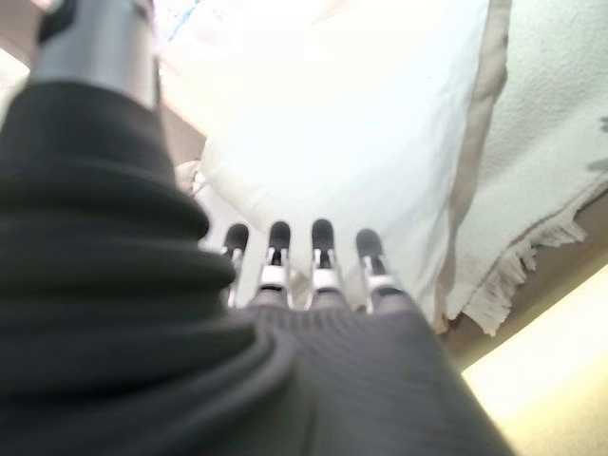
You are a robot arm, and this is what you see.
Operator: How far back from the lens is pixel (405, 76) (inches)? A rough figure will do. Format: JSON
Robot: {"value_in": 19}
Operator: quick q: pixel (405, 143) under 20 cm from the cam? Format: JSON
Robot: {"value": false}
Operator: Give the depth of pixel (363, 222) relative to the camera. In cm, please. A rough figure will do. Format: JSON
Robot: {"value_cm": 44}
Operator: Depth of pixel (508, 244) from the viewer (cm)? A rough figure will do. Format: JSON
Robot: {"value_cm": 40}
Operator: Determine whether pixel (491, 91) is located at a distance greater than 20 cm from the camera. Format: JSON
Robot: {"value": true}
